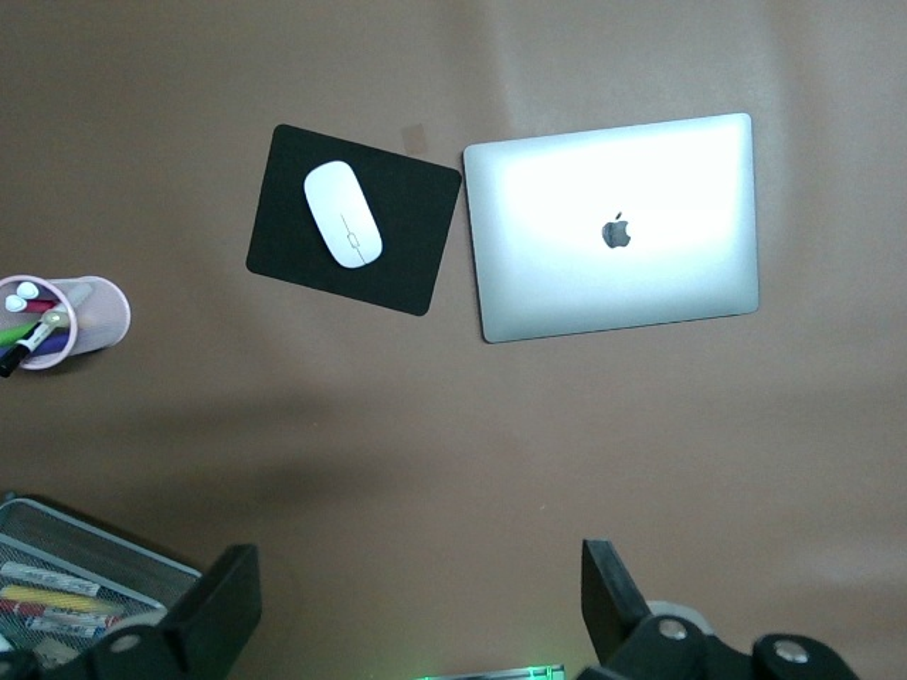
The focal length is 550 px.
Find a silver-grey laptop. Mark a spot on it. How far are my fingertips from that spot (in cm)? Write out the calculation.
Where the fingertips would meet: pixel (423, 553), depth ~ 16.4 cm
Silver-grey laptop: pixel (621, 227), depth ~ 58.6 cm
Forward = object depth - fingertip depth = 58.6 - 16.4 = 42.2 cm
Right of the fingertips ~ 18.5 cm
Down from the fingertips ~ -18.9 cm
Distance = sqrt(forward**2 + right**2 + down**2) = sqrt(42.2**2 + 18.5**2 + (-18.9)**2) = 49.8 cm
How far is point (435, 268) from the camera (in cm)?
60.0
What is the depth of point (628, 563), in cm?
64.8
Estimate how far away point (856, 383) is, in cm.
61.3
